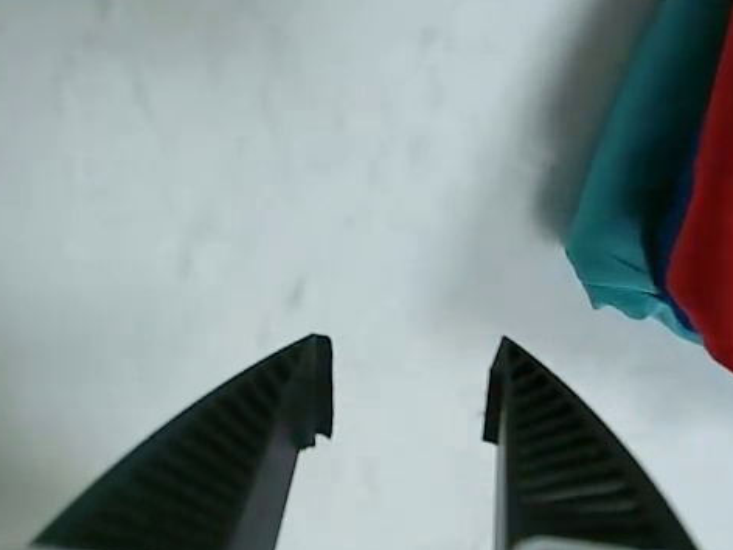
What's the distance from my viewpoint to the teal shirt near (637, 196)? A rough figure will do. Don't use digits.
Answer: One hundred ninety-five millimetres
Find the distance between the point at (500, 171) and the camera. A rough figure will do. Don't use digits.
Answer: Two hundred fifteen millimetres
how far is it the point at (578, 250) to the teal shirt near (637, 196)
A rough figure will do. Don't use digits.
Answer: Twenty-two millimetres
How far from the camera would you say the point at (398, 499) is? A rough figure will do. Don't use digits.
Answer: Two hundred thirty-seven millimetres
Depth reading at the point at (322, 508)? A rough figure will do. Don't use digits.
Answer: Two hundred thirty-six millimetres
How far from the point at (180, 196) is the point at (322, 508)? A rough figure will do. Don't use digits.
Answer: One hundred thirteen millimetres
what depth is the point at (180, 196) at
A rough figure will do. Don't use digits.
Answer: Two hundred ten millimetres
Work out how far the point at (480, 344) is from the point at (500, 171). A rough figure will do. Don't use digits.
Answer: Fifty-six millimetres
